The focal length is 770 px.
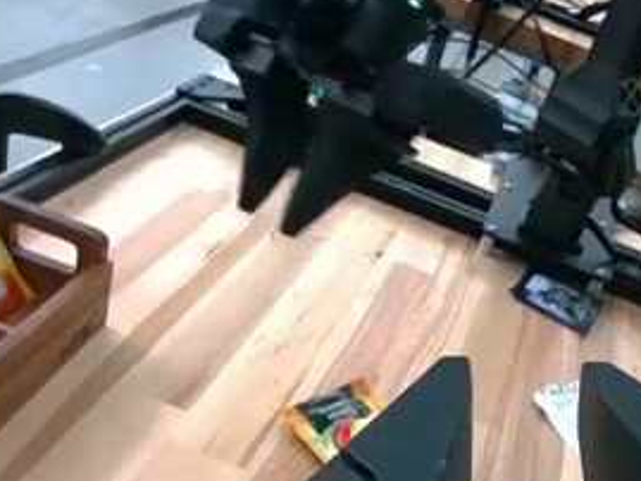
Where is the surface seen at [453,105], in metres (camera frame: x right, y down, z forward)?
(0.061, -0.061, 0.346)

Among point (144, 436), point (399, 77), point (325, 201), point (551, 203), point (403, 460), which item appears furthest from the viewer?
point (551, 203)

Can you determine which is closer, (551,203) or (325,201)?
(325,201)

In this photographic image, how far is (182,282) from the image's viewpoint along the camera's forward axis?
55.7 cm

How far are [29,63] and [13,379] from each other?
2.49 metres

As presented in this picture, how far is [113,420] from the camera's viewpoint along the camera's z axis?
0.44m

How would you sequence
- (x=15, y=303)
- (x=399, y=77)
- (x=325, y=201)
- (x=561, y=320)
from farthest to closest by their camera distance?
(x=561, y=320)
(x=15, y=303)
(x=325, y=201)
(x=399, y=77)

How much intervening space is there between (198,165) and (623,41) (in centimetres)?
37.3

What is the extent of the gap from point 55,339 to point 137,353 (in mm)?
54

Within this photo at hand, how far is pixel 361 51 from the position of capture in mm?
385

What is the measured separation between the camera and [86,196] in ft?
2.03

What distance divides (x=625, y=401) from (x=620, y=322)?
607 millimetres

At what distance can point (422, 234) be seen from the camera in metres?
0.69

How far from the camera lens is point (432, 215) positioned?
720 millimetres

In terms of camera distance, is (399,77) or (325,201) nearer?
(399,77)

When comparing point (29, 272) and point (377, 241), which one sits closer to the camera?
point (29, 272)

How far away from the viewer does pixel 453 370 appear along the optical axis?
99 mm

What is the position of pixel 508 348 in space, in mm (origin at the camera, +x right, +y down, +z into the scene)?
(145, 83, 575)

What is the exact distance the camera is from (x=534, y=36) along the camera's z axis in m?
1.53

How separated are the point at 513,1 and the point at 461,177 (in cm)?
95.6

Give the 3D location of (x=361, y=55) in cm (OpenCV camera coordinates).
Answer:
(2.2, -9.1, 38.6)

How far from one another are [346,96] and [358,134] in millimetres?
19

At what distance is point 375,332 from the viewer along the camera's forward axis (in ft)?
1.83
